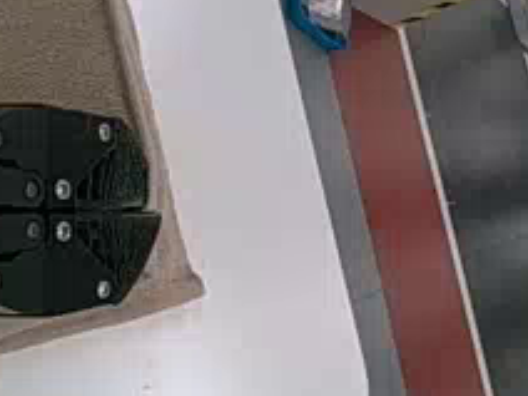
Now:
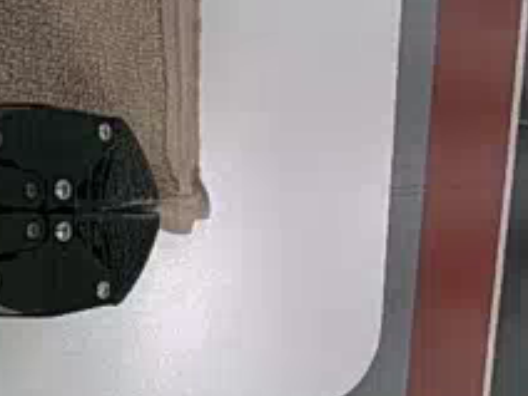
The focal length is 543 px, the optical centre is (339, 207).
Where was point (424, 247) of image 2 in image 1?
[400, 343]
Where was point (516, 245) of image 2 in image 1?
[485, 316]
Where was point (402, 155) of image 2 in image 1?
[352, 263]
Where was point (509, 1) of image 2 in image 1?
[404, 106]
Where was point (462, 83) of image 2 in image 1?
[386, 185]
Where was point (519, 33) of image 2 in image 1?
[421, 130]
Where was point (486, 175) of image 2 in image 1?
[435, 260]
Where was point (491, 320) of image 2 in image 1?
out of view
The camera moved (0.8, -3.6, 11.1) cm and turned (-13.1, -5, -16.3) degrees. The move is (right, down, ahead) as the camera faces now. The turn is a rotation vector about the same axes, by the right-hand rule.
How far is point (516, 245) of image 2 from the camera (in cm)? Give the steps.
Same point in image 1: (485, 316)
Lens distortion: small
Corrected for the turn = (485, 316) rotated by (13.1, 5, 16.3) degrees = (513, 236)
Shift in y = 236 - 245 = -9 px, too small to triangulate
Depth by eye ≈ 303.8 cm
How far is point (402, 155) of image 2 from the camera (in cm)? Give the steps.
Same point in image 1: (352, 263)
Lens distortion: small
Corrected for the turn = (352, 263) rotated by (13.1, 5, 16.3) degrees = (401, 148)
Shift in y = 148 - 155 = -7 px, too small to triangulate
Depth by eye ≈ 191.3 cm
